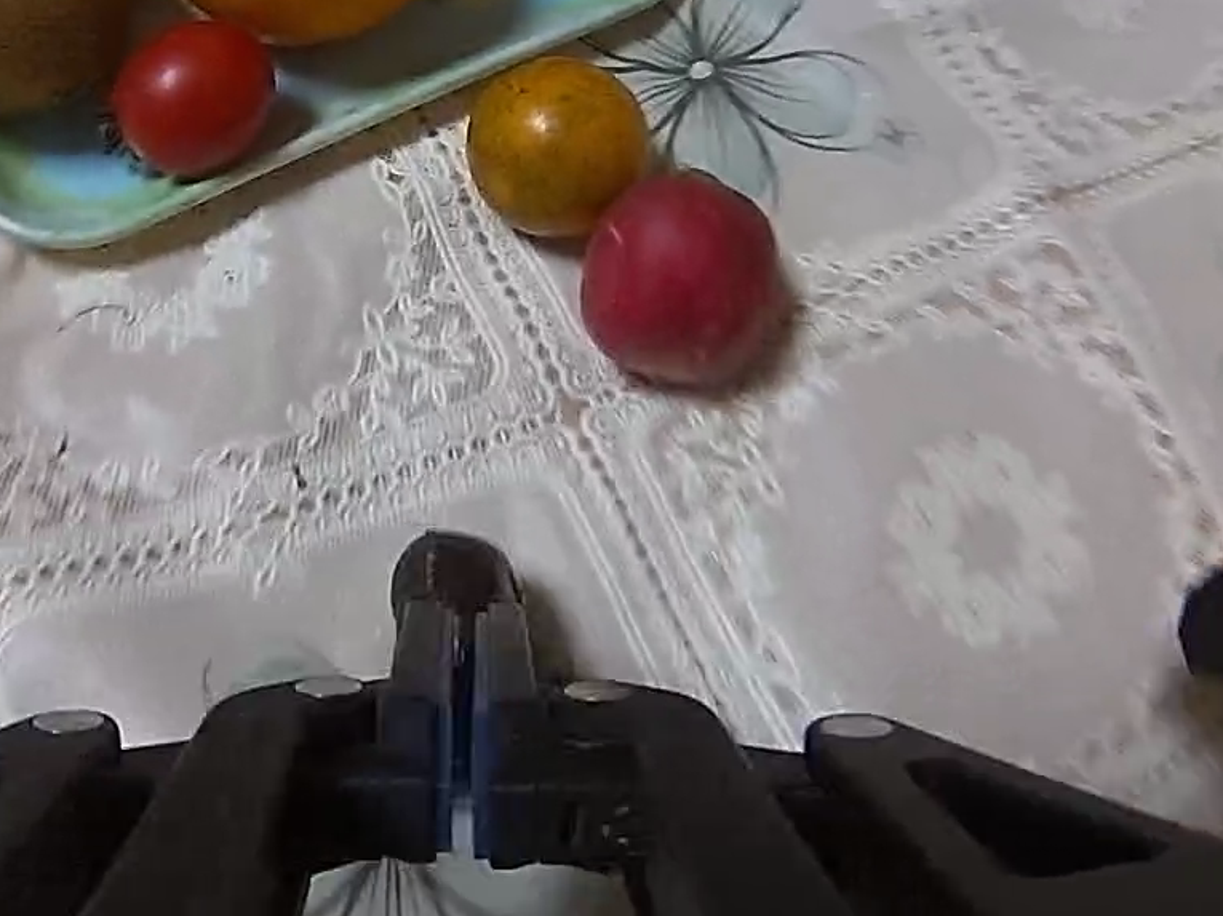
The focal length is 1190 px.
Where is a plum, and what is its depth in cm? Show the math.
Pixel: (681, 280)
Endpoints: (685, 173), (685, 390)
Span in pixels = 390 - 173 = 217 px
Real span ≈ 4.3 cm
Distance from the camera = focal length · real span / span in pixels = 1190 · 4.3 / 217 = 23.6 cm
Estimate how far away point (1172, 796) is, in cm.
20.7
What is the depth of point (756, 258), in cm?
22.6
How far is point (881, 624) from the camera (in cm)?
22.0
